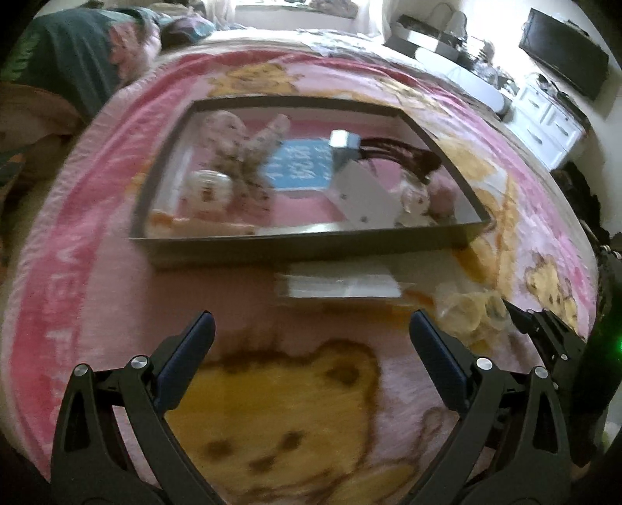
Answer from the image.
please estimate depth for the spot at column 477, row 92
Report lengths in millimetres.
1189

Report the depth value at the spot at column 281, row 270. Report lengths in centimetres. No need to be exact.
17

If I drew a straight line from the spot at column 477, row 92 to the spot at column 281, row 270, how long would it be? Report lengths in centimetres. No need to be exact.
203

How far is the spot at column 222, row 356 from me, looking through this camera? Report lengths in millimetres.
126

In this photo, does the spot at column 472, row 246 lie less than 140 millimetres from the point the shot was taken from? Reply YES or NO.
NO

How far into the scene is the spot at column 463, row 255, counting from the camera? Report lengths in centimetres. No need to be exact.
20

